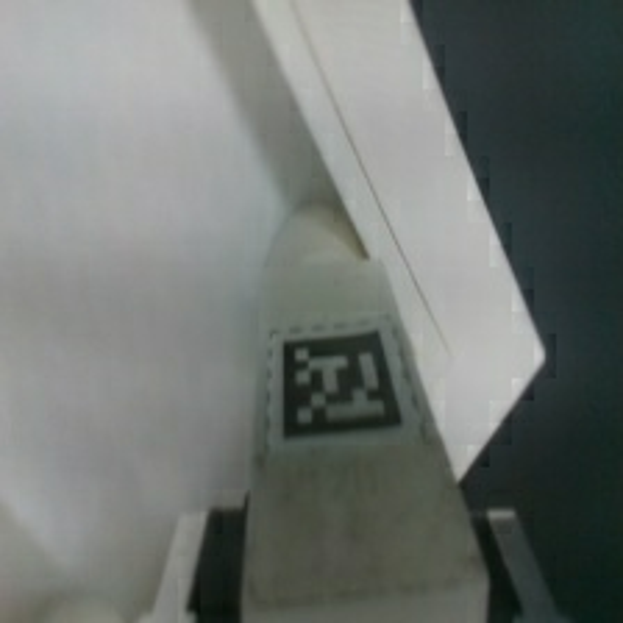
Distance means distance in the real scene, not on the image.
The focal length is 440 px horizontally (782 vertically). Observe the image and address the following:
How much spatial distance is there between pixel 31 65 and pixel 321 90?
82 millimetres

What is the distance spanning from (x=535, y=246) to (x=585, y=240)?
1.8cm

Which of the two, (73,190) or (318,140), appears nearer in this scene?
(318,140)

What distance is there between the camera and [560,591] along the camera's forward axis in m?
0.186

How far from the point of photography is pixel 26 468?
146mm

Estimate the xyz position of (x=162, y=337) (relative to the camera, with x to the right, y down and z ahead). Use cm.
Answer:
(-4.9, 0.6, 14.1)

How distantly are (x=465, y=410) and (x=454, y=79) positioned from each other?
57mm

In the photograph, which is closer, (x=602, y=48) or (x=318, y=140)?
(x=318, y=140)

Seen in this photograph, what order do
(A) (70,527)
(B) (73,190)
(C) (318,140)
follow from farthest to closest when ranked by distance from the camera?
1. (A) (70,527)
2. (B) (73,190)
3. (C) (318,140)

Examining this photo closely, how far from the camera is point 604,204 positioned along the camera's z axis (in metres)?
0.149

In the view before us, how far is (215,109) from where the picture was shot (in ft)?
0.419

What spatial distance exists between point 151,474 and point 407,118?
107mm

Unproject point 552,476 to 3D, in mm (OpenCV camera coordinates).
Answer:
(92, 37, 172)

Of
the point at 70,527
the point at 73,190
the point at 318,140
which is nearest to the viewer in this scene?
the point at 318,140

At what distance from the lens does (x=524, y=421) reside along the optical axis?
16.5cm

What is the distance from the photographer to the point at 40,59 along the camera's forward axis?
0.396ft

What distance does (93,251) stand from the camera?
133 mm

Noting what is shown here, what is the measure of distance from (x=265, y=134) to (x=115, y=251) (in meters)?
0.050

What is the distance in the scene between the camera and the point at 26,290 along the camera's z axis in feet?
0.438

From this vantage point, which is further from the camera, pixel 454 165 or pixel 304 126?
pixel 304 126

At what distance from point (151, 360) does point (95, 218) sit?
29mm

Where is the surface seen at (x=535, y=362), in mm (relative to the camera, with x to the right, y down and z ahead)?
(62, 9, 126)

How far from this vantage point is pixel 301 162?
0.133m
